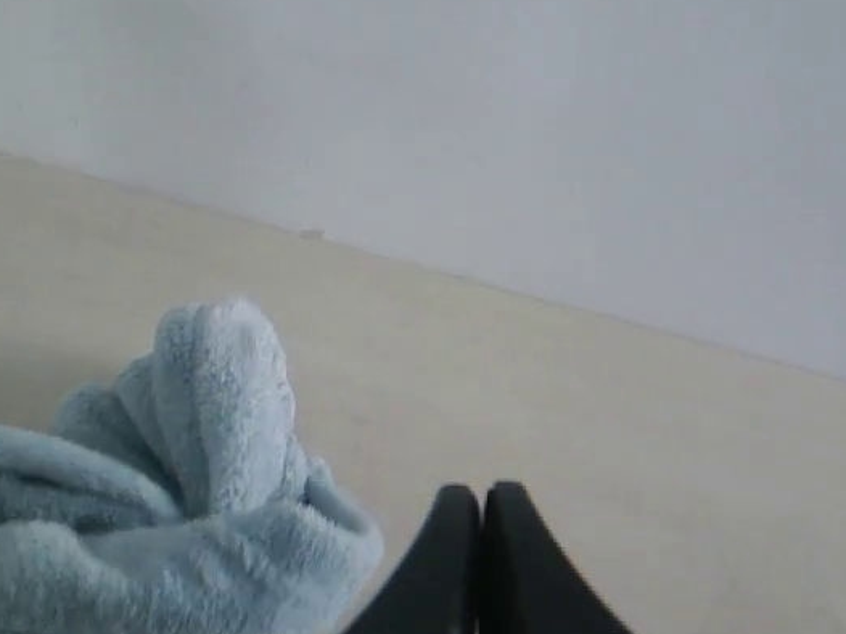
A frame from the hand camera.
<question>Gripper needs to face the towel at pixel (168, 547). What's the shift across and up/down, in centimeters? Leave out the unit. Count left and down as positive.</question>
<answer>(9.2, 6.9)</answer>
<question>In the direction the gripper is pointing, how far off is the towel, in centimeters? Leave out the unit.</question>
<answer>9.6</answer>
